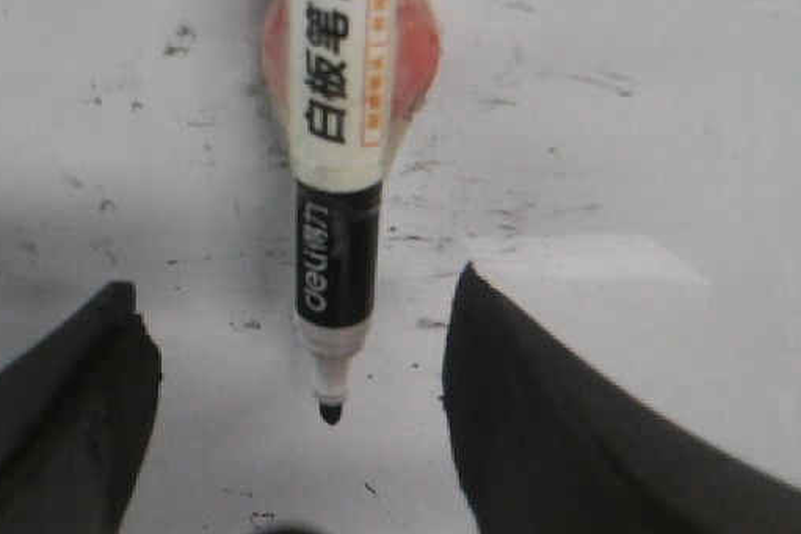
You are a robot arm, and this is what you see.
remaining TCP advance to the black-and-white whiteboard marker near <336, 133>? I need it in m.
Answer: 0.013 metres
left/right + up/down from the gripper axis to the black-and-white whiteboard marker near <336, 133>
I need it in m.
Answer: 0.005 metres right; 0.035 metres up
